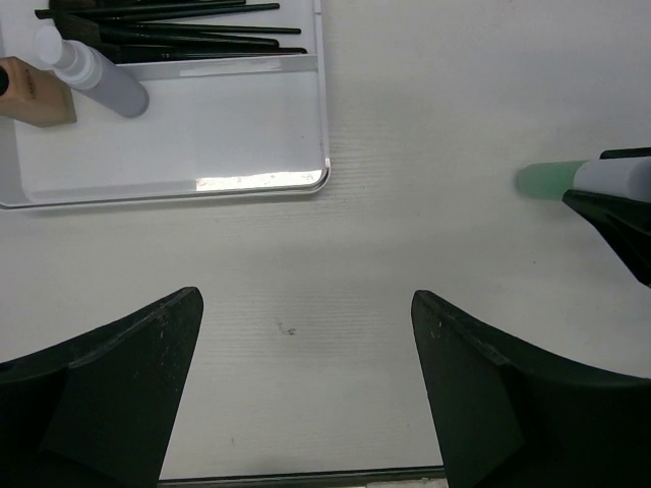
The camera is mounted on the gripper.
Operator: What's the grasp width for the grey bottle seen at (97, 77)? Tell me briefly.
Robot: Close to 2.9 cm.
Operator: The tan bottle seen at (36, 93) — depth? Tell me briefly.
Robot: I'd estimate 28.3 cm.
